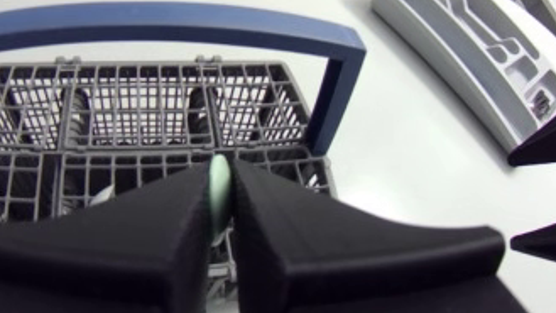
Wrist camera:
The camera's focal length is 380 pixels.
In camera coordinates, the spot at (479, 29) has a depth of 23.9 inches.
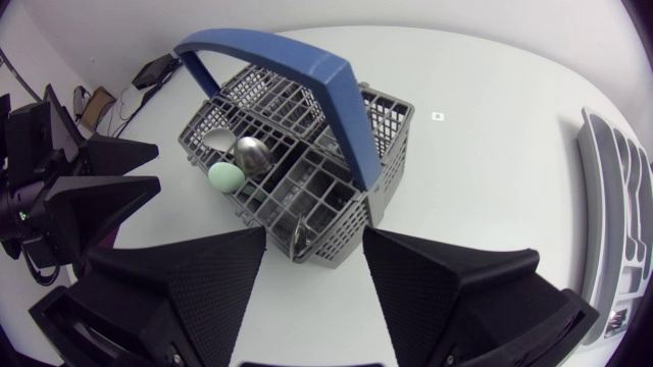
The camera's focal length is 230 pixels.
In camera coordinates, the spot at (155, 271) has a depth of 1.5 inches.
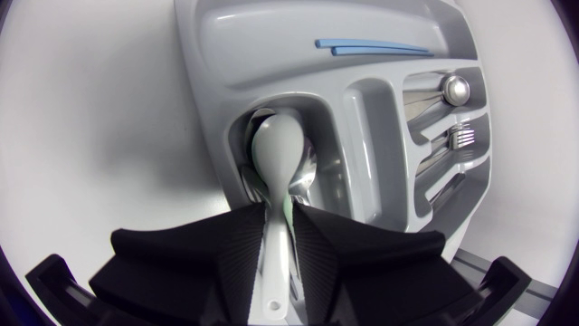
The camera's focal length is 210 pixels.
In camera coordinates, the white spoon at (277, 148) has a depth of 4.1 inches.
